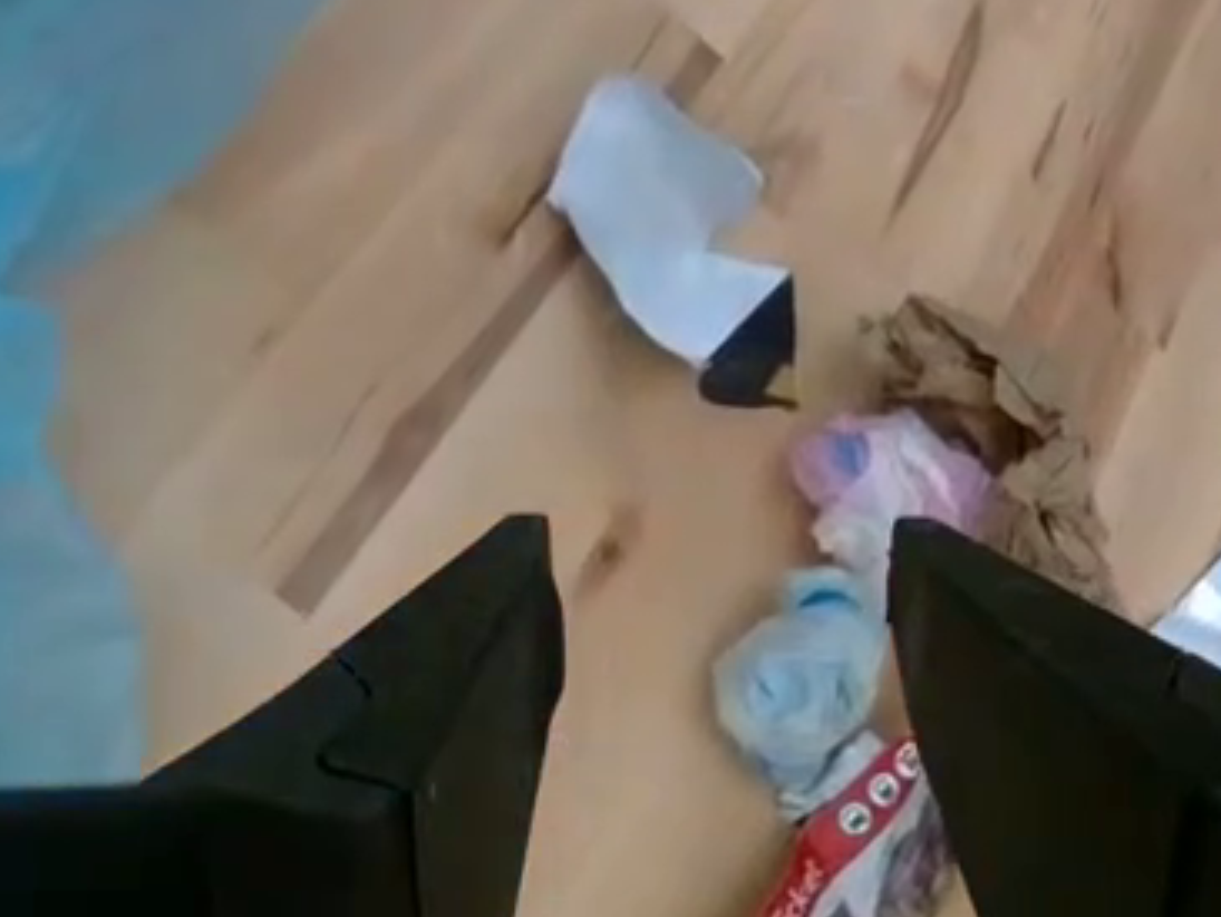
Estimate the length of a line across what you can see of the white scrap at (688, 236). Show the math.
Actual size ≈ 6.8 cm
Edges: (574, 122), (758, 307)
Size in the image = √((758 − 574)² + (307 − 122)²) = 261 px
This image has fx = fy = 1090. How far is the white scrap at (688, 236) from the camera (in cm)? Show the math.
Distance from the camera = focal length × actual size / size in the image = 1090 × 6.8 / 261 = 28.4 cm
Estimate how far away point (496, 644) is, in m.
0.08
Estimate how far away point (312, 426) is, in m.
0.25
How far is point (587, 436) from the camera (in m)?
0.28
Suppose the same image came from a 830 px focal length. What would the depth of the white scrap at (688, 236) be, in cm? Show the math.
Distance from the camera = focal length × actual size / size in the image = 830 × 6.8 / 261 = 21.6 cm
